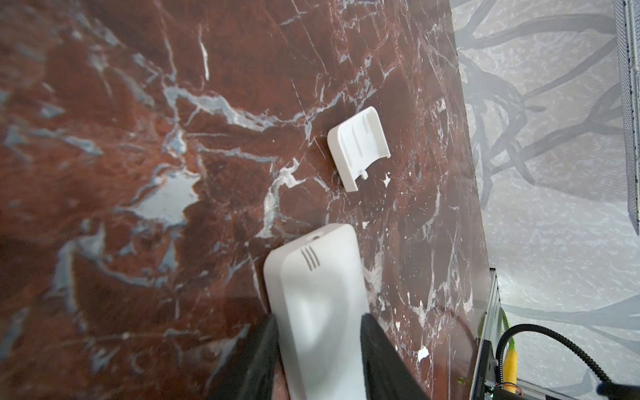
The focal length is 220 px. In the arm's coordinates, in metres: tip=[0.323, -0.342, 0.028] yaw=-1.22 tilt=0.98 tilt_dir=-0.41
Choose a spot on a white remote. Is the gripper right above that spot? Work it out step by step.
White remote: pixel (315, 270)
Going straight down, the gripper lands at: (315, 328)
Gap right in the picture ≈ -0.001 m
Gap up in the picture ≈ 0.023 m
Picture right, in the arm's axes = (cos(yaw), sin(yaw)) = (cos(-1.22), sin(-1.22)) = (0.344, -0.939)
Picture up, in the arm's axes = (-sin(yaw), cos(yaw)) = (0.939, 0.344)
Move = gap right × picture right + gap up × picture up = -0.001 × (0.344, -0.939) + 0.023 × (0.939, 0.344) = (0.021, 0.009) m
Goal = tip + move = (0.323, -0.342) + (0.021, 0.009) = (0.344, -0.333) m
Length of the move = √(0.021² + 0.009²) = 0.023 m
Lined up (within 0.02 m)? 0.023 ≥ 0.02, so no
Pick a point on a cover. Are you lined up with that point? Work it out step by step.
Cover: pixel (358, 152)
Going straight down, the gripper lands at: (315, 328)
Gap right in the picture ≈ 0.044 m
Gap up in the picture ≈ 0.086 m
Picture right, in the arm's axes = (cos(yaw), sin(yaw)) = (cos(-1.22), sin(-1.22)) = (0.344, -0.939)
Picture up, in the arm's axes = (-sin(yaw), cos(yaw)) = (0.939, 0.344)
Move = gap right × picture right + gap up × picture up = 0.044 × (0.344, -0.939) + 0.086 × (0.939, 0.344) = (0.096, -0.012) m
Goal = tip + move = (0.323, -0.342) + (0.096, -0.012) = (0.419, -0.354) m
Length of the move = √(0.096² + (-0.012)²) = 0.097 m
Lined up (within 0.02 m)? 0.097 ≥ 0.02, so no
